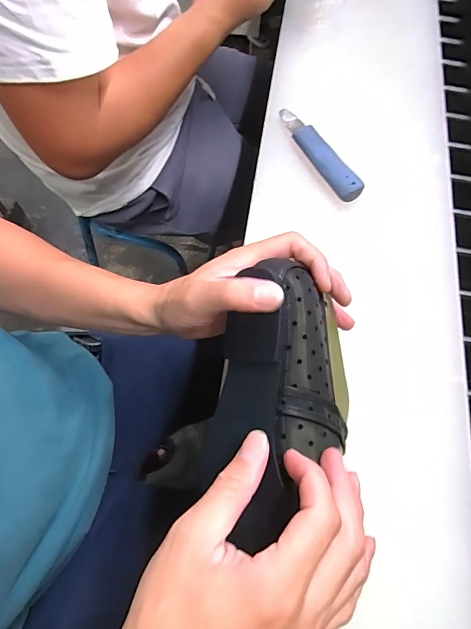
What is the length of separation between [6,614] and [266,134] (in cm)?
54.3

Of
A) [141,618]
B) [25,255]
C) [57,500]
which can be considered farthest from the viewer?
[25,255]

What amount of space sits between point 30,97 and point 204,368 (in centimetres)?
37.5

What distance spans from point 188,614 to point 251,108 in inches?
33.46

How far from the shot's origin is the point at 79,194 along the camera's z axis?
622mm

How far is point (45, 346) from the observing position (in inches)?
18.98

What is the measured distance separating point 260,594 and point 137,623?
63mm

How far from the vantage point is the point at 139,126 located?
0.47 m

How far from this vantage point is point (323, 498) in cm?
21.3

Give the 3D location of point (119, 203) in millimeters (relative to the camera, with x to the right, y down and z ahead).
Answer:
(-194, -185, 640)

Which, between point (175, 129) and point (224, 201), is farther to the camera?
point (224, 201)

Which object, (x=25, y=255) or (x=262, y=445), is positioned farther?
(x=25, y=255)

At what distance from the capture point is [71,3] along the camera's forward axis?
0.33 metres

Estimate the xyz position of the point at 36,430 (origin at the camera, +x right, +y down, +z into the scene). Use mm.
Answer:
(-168, 97, 323)

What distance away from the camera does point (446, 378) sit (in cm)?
38.7

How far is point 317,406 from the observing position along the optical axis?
0.28m

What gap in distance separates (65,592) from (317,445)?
13.31 inches

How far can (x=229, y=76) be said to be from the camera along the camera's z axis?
0.79 meters

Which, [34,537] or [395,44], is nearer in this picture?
[34,537]

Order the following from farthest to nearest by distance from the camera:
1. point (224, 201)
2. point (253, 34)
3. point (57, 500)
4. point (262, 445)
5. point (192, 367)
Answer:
point (253, 34), point (224, 201), point (192, 367), point (57, 500), point (262, 445)

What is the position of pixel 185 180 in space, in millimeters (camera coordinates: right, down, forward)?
(-82, -221, 633)

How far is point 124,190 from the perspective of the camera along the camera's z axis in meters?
0.62

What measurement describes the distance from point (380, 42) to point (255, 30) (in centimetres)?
127.9
